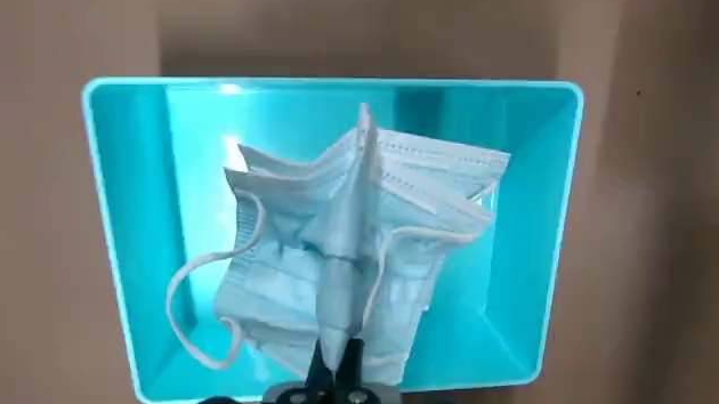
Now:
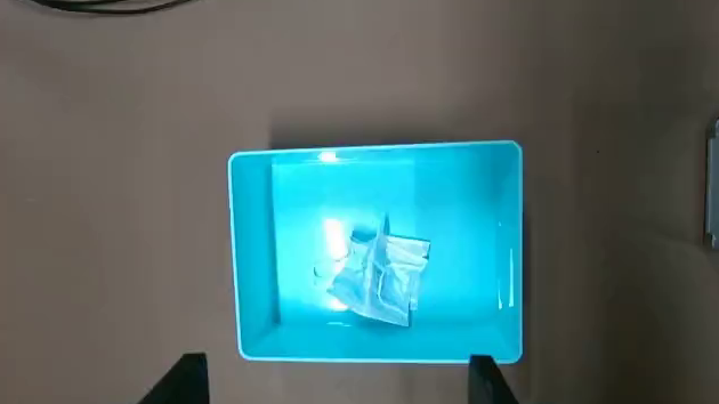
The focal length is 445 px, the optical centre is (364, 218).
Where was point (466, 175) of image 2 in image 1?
[467, 117]
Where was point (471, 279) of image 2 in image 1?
[461, 257]
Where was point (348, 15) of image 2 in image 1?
out of view
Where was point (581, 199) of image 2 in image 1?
[608, 155]
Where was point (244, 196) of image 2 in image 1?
[122, 153]
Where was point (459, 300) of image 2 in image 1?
[443, 284]
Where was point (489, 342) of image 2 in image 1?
[488, 347]
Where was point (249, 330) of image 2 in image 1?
[150, 358]
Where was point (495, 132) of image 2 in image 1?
[514, 57]
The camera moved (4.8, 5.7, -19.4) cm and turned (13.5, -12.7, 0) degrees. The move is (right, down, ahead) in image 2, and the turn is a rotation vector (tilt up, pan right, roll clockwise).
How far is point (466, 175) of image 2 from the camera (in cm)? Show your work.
Same point in image 1: (467, 117)
Lens distortion: small
Without the rotation = (467, 117) rotated by (-13.5, 12.7, 0) degrees = (575, 220)
Shift in x = 575 - 466 = 109 px
Pixels from centre = 575 - 364 = 211 px
Depth = (focal length * move right - pixels from centre * move ahead) / shift = (445 * 4.8 - 211 * (-19.4)) / 109 = (2136 - (-4093.4)) / 109 = 6229.4 / 109 = 57.2 cm
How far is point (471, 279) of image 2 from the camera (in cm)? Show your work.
Same point in image 1: (461, 257)
Lens distortion: small
Without the rotation = (461, 257) rotated by (-13.5, 12.7, 0) degrees = (580, 375)
Shift in x = 580 - 471 = 109 px
Pixels from centre = 580 - 364 = 216 px
Depth = (focal length * move right - pixels from centre * move ahead) / shift = (445 * 4.8 - 216 * (-19.4)) / 109 = (2136 - (-4190.4)) / 109 = 6326.4 / 109 = 58.0 cm
